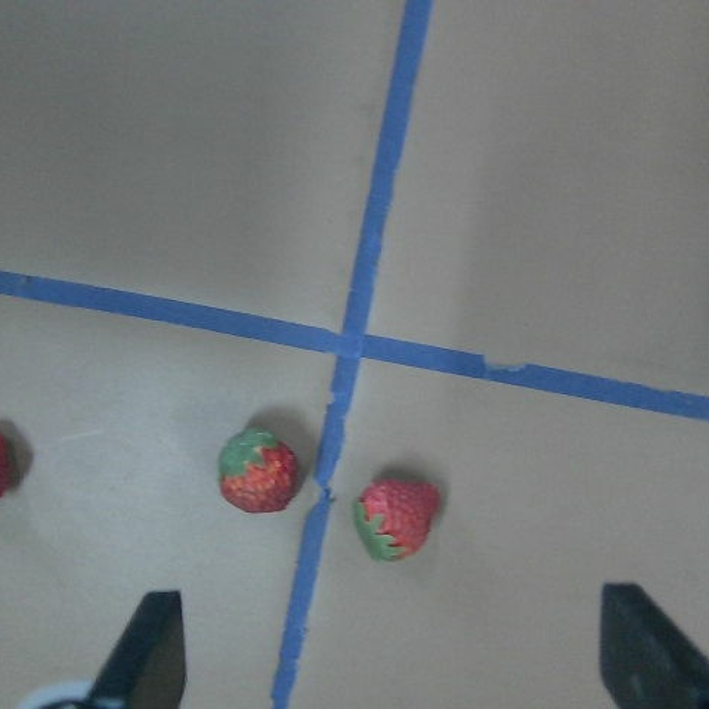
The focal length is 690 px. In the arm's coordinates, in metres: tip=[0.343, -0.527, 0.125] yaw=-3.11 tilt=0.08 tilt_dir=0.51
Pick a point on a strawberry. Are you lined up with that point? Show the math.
Strawberry: at (395, 510)
Going straight down, the gripper lands at: (390, 452)
Offset right in the picture ≈ 0.001 m
Offset up in the picture ≈ -0.016 m
Picture right, in the arm's axes = (cos(yaw), sin(yaw)) = (cos(-3.11), sin(-3.11)) = (-1.000, -0.032)
Picture up, in the arm's axes = (-sin(yaw), cos(yaw)) = (0.032, -1.000)
Move = offset right × picture right + offset up × picture up = 0.001 × (-1.000, -0.032) + (-0.016) × (0.032, -1.000) = (-0.002, 0.016) m
New position = tip + move = (0.343, -0.527) + (-0.002, 0.016) = (0.341, -0.511) m
Length of the move = √((-0.002)² + 0.016²) = 0.016 m
Lined up (within 0.02 m)? 0.016 < 0.02, so yes
